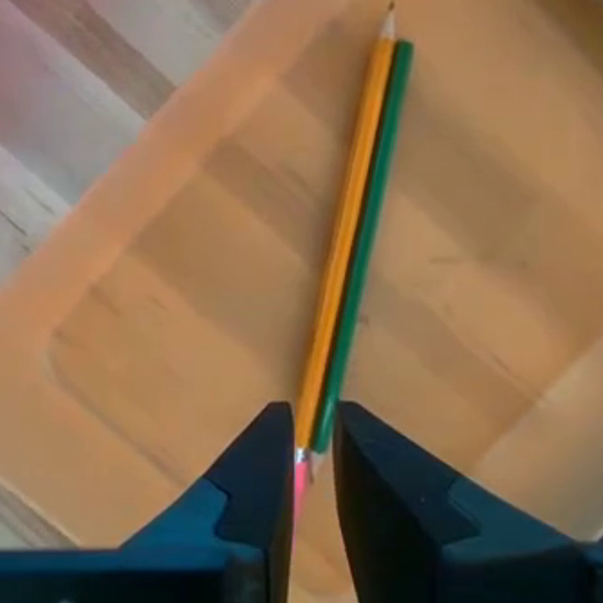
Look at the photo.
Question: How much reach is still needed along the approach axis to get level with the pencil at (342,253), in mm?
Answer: Around 130 millimeters forward.

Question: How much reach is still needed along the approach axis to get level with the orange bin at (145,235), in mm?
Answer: Around 133 millimeters forward.

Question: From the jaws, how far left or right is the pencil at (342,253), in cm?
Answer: From here, 2.0 centimeters to the right.

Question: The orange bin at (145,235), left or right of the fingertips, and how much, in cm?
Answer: For the orange bin at (145,235): 5.8 centimeters to the left.

